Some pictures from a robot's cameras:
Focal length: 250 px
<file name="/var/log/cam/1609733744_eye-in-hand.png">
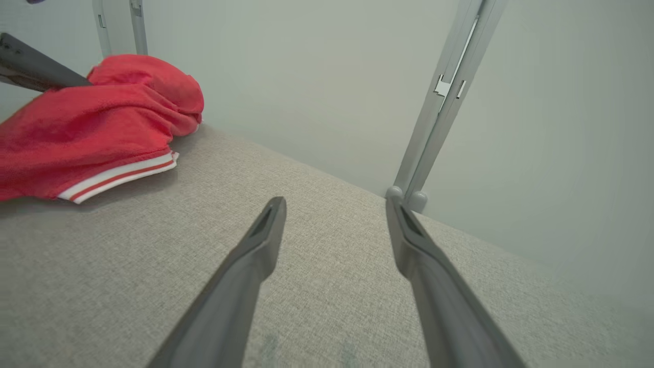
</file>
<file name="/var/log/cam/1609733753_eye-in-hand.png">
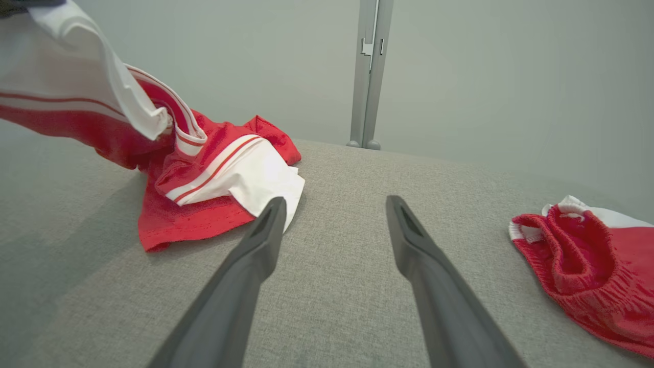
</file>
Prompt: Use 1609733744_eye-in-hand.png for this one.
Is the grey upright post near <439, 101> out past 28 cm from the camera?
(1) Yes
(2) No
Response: (1) Yes

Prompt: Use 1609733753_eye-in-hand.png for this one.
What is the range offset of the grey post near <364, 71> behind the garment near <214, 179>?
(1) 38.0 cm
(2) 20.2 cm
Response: (1) 38.0 cm

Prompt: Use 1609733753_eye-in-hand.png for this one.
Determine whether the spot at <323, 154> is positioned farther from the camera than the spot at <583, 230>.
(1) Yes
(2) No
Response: (1) Yes

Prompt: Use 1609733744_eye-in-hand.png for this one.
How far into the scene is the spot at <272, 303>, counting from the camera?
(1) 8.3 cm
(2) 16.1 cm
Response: (2) 16.1 cm

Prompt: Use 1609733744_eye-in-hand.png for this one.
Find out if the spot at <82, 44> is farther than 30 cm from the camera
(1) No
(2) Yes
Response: (2) Yes

